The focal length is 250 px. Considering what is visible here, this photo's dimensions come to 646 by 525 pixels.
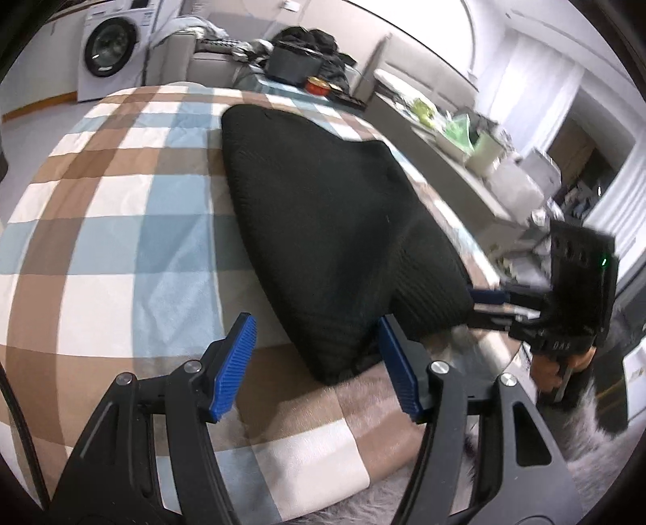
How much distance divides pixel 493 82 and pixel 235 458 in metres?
4.74

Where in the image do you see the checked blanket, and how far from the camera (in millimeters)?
[121, 226], 186 millimeters

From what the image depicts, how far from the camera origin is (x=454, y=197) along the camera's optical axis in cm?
59.5

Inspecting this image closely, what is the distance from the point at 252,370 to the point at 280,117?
356mm

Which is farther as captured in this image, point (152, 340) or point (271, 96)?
point (271, 96)

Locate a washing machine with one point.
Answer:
[109, 53]

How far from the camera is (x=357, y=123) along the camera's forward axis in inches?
26.33

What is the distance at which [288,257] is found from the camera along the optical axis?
0.18 metres

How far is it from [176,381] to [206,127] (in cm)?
41.1

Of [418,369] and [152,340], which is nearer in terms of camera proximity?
[418,369]

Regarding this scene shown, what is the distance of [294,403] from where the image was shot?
0.16 m

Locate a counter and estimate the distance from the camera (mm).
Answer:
(431,155), 661 mm

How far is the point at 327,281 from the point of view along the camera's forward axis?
0.17 metres

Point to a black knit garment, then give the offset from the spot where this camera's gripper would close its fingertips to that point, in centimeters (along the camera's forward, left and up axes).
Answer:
(323,210), offset (10.4, -0.8, 7.7)

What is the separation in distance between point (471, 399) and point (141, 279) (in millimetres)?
224

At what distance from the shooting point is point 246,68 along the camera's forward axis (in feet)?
4.35

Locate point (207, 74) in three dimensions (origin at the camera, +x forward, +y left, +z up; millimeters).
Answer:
(1320, 780, 1300)

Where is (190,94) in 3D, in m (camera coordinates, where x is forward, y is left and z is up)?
(0.437, 0.293, 0.374)

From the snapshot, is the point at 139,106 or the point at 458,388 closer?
the point at 458,388

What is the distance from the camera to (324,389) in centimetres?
17.2

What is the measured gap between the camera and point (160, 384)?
0.06 metres
